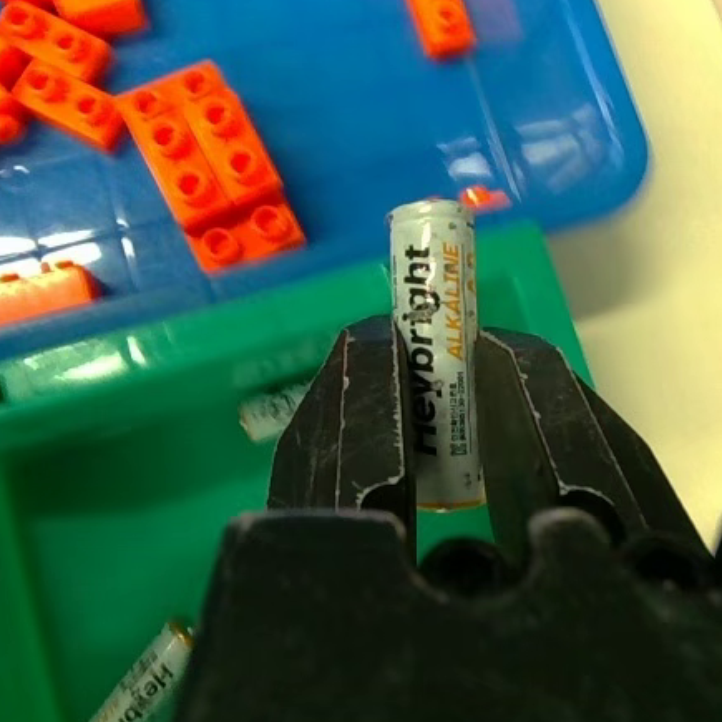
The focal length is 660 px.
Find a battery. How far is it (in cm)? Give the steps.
Position in the image: (432, 231)
Edges: (430, 199), (442, 508)
Apparent span = sqrt((442 - 430)**2 + (508 - 199)**2) = 309 px
Physical span ~ 4.7 cm
Depth = focal length * physical span / apparent span = 660 * 4.7 / 309 = 10.0 cm
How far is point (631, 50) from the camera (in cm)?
25.4
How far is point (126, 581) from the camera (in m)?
0.186
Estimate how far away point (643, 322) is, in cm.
22.9
